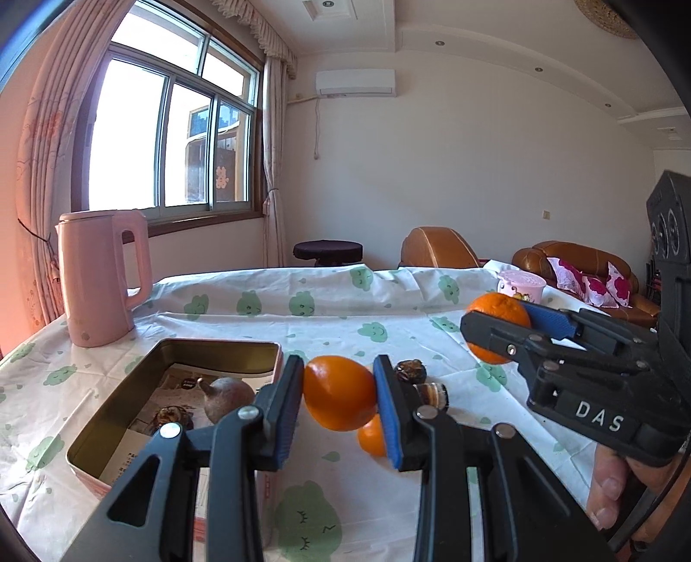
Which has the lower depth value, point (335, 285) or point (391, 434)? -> point (391, 434)
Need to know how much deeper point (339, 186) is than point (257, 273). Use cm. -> 196.3
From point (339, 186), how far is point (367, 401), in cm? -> 258.6
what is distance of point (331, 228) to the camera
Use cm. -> 257.3
